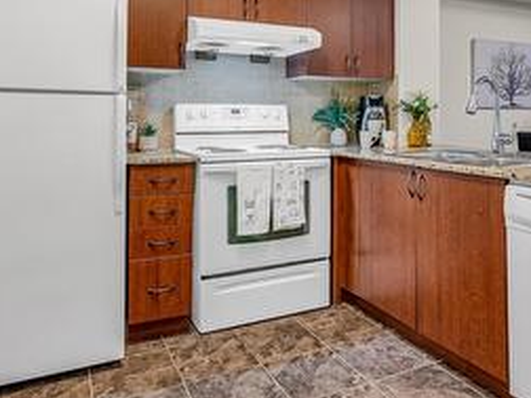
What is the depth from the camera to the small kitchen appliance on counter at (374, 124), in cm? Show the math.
Opposite edges: (376, 94), (369, 148)
Real size across the view: about 37.1 cm
Size in pixels = sqrt((376 - 369)^2 + (148 - 94)^2) = 54 px
Focal length: about 510 px
Depth = focal length * real size / size in pixels = 510 * 37.1 / 54 = 350.4 cm
